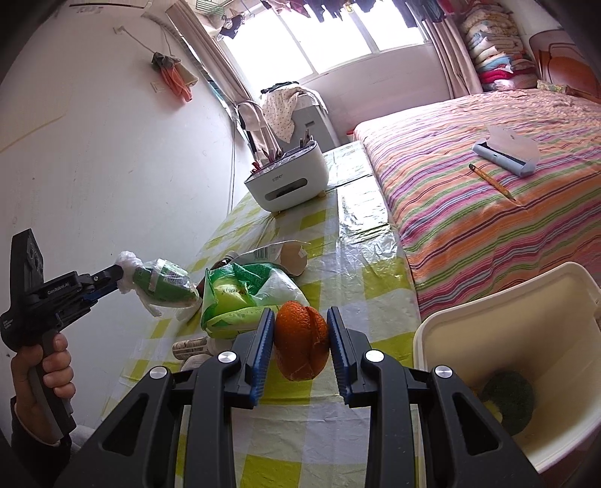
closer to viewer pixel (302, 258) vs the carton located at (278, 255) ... The carton located at (278, 255)
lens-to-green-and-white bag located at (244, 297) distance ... 253 millimetres
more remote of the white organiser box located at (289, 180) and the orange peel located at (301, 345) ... The white organiser box
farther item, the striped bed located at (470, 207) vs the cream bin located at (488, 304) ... The striped bed
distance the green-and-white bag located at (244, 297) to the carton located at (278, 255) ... 68 millimetres
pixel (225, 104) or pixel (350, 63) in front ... Pixel (225, 104)
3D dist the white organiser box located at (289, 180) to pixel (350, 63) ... 2448 millimetres
